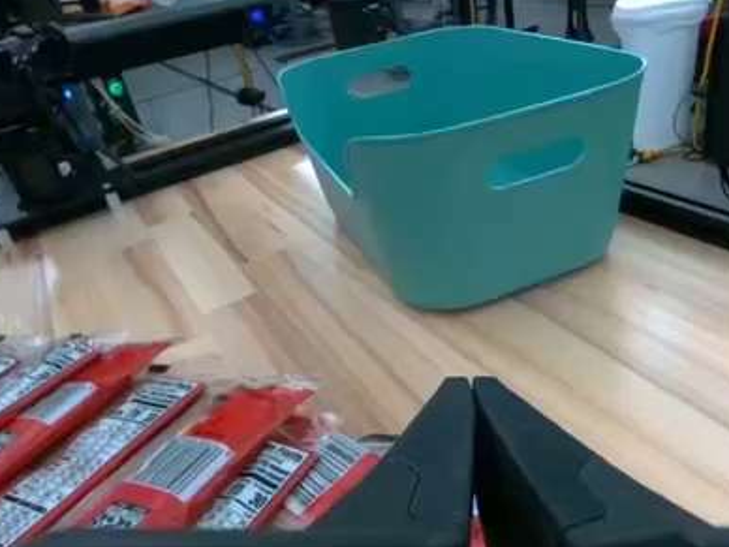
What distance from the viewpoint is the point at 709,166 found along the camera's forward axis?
2.334m

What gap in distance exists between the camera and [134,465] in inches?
10.54

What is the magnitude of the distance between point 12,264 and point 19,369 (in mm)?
276

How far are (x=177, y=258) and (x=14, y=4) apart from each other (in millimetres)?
230

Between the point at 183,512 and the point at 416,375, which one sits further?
the point at 416,375

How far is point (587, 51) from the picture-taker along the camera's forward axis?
0.380m

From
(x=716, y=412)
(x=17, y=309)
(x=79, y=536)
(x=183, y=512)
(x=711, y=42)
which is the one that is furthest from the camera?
(x=711, y=42)

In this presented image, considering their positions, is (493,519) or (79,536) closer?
(79,536)

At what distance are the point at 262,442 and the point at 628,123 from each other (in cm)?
25.8

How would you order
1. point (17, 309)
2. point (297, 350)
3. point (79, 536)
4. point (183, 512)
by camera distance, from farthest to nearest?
point (17, 309), point (297, 350), point (183, 512), point (79, 536)

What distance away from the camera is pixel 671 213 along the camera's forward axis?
0.400 meters

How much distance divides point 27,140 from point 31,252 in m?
0.116

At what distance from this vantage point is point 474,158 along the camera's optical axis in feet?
1.009

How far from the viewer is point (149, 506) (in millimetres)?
238

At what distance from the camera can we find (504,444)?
0.252ft

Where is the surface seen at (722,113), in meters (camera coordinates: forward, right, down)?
(2.164, 1.336, -0.597)

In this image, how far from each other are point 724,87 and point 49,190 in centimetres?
227.5

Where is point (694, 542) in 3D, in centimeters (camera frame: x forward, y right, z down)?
(3.5, 2.1, 1.7)

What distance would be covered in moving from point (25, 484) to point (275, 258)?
0.253 m

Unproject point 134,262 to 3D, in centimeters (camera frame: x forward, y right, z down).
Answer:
(53.3, -19.4, -0.9)

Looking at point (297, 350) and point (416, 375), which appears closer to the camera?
point (416, 375)

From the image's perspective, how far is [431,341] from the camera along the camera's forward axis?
0.352 m

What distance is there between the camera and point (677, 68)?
2.339m
